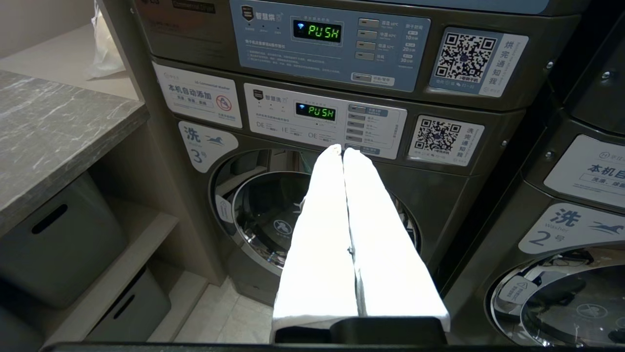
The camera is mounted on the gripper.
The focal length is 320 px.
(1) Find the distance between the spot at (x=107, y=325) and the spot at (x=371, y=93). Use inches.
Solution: ~38 inches
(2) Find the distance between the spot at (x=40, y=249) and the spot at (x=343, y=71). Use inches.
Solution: ~29 inches
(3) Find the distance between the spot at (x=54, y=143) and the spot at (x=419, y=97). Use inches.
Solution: ~26 inches
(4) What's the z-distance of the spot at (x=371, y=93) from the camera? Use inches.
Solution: ~20 inches
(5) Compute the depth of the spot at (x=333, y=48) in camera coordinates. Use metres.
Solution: ~0.46 metres
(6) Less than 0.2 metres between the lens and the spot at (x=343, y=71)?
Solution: no
